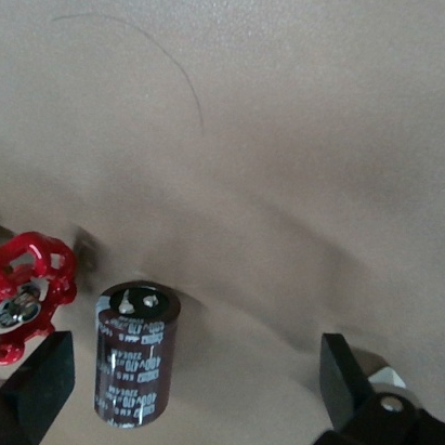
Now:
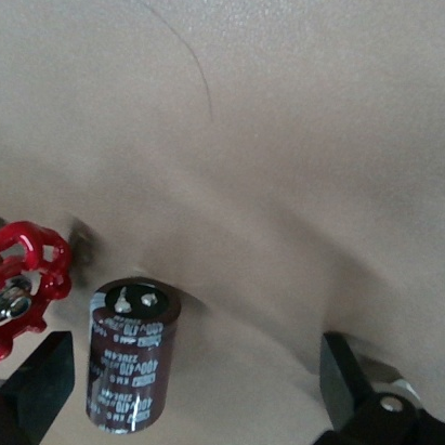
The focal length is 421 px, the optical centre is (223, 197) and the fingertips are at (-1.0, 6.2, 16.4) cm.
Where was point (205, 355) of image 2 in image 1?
[205, 352]
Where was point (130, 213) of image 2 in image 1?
[130, 221]
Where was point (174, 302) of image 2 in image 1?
[174, 303]
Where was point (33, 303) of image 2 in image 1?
[42, 308]
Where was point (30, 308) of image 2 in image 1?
[40, 312]
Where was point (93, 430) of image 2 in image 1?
[102, 425]
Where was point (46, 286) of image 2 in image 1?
[53, 292]
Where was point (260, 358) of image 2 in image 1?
[256, 353]
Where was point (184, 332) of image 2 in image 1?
[184, 331]
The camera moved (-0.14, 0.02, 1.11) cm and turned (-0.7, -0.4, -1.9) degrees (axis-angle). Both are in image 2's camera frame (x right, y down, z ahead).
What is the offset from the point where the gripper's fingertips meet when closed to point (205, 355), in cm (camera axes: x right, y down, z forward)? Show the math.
In image 1: (205, 352)
Lens distortion: small
With the camera's turn undone = (205, 352) rotated by (0.7, 0.4, 1.9) degrees = (203, 346)
Shift in y = 346 − 355 = -9 px, too small to triangulate
Estimated depth ≈ 16.0 cm
Right of the camera = (x − centre x) × depth / focal length = (205 − 223) × 16.0 / 421 = -0.7 cm
Down from the camera = (y − centre y) × depth / focal length = (355 − 197) × 16.0 / 421 = 6.0 cm
Offset = (right, down, depth) − fingertips = (-0.7, 6.0, 16.0) − (-1.0, 6.2, 16.4) = (0.3, -0.2, -0.4) cm
Between the fingers? yes
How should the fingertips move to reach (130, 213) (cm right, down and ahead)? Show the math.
In image 1: (130, 221)
Lens distortion: small
With the camera's turn undone = (130, 221) rotated by (0.7, 0.4, 1.9) degrees = (132, 213)
Shift in x = 132 − 130 = 2 px, too small to triangulate
Estimated depth ≈ 14.9 cm
Right of the camera = (x − centre x) × depth / focal length = (130 − 223) × 14.9 / 421 = -3.3 cm
Down from the camera = (y − centre y) × depth / focal length = (213 − 197) × 14.9 / 421 = 0.6 cm
Offset = (right, down, depth) − fingertips = (-3.3, 0.6, 14.9) − (-1.0, 6.2, 16.4) = (-2.3, -5.6, -1.5) cm
Between the fingers? no
